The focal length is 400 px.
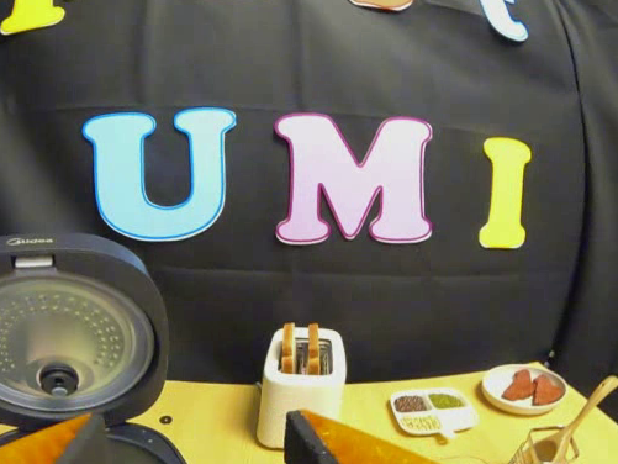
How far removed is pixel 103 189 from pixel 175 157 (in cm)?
16.9

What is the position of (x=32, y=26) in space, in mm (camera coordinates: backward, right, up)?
(-664, -621, 596)

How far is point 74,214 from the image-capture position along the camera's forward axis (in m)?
0.707

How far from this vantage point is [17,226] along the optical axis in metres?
0.665

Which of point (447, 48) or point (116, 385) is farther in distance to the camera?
point (447, 48)

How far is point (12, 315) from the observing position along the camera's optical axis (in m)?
0.273

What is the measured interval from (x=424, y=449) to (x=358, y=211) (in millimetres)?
531

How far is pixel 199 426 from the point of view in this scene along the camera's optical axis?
0.582 metres

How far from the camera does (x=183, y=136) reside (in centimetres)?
75.3

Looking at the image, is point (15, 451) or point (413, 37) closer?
point (15, 451)

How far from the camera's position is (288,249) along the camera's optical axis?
31.25 inches

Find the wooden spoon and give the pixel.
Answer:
(577, 411)

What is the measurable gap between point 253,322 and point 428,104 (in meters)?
0.668

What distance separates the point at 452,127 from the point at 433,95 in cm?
9.1

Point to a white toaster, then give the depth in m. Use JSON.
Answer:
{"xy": [304, 381], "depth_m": 0.519}

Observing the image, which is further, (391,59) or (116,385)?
(391,59)

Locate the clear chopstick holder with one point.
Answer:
[531, 458]

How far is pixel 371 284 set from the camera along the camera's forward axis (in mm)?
825

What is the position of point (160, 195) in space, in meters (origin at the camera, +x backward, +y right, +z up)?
(-0.743, -0.292, 0.085)

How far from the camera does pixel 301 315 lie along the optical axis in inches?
31.47
